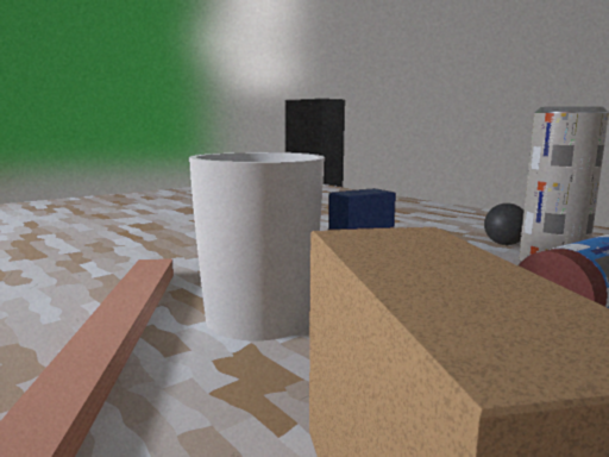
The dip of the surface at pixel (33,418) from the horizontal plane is 0°.
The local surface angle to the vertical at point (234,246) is 3°.
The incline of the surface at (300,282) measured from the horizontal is 86°.
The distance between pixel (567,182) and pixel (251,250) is 26.7 cm.
